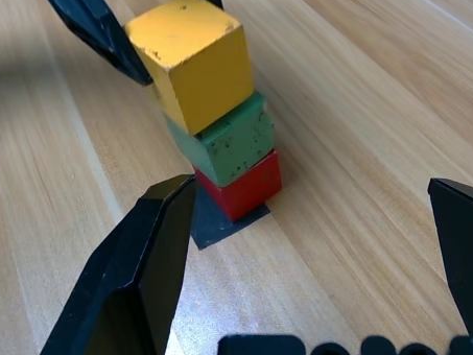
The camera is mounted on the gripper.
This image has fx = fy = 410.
<question>What width must the gripper clear to close on the yellow block located at (x=190, y=45) (cm)?</question>
<answer>About 4.3 centimeters.</answer>
<question>For the green block located at (x=238, y=140) and the yellow block located at (x=190, y=45), whose distance to the camera is larger?</question>
<answer>The green block.</answer>
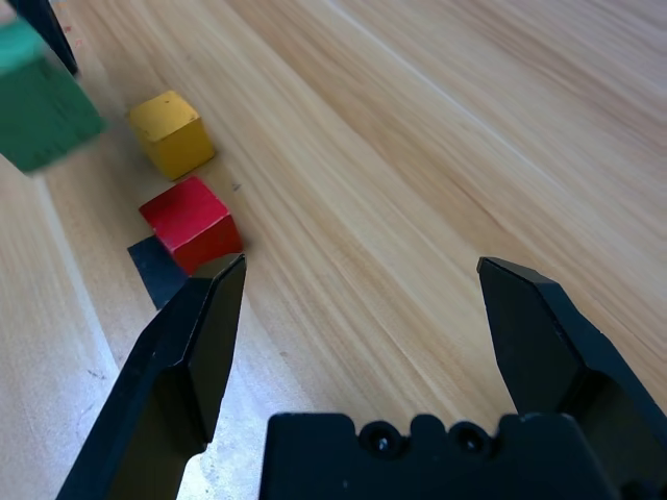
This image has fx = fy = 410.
<question>For the yellow block located at (x=168, y=125) and the red block located at (x=191, y=221), whose distance to the camera is larger?</question>
<answer>The yellow block.</answer>
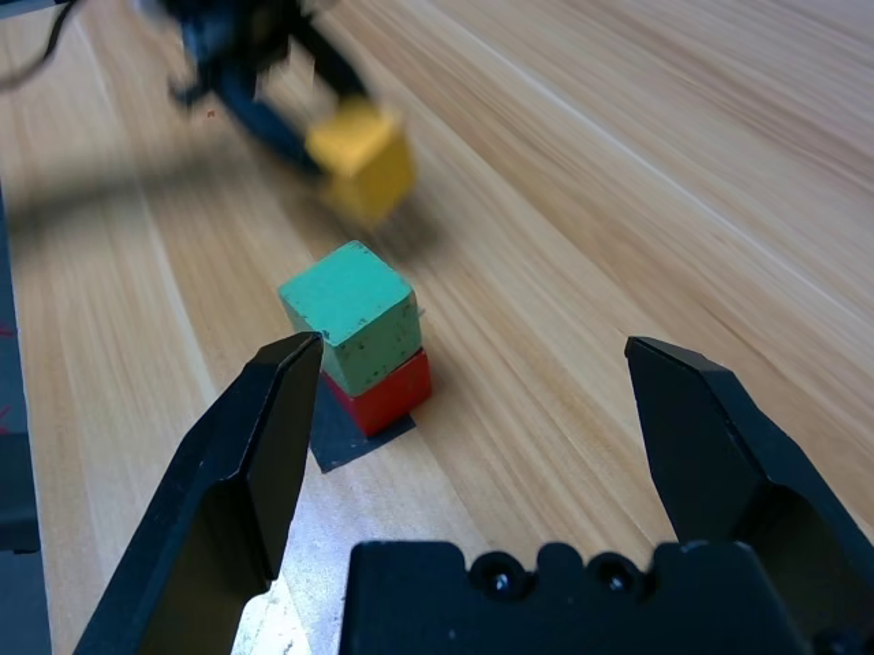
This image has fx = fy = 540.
<question>For the green block located at (x=350, y=299) and the yellow block located at (x=359, y=146), whose distance to the camera is larger?</question>
<answer>The yellow block.</answer>
